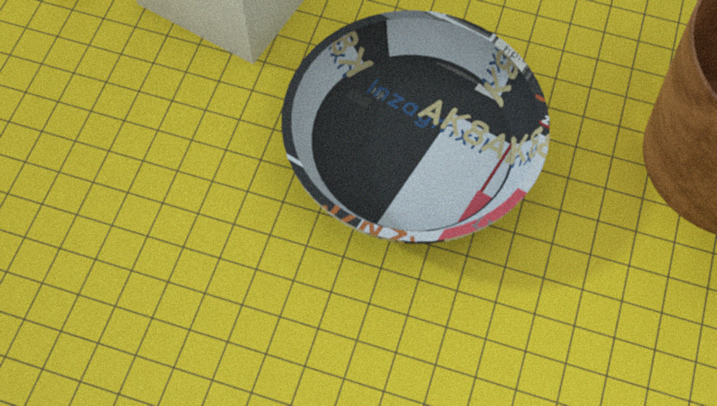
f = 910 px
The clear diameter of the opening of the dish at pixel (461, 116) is 9.2 centimeters.
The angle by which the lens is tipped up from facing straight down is 26°.
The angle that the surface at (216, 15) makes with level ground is 90°.
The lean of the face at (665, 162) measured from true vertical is 5°.
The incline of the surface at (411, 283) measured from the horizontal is 0°.
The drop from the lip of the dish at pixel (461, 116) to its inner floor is 1.7 centimeters.
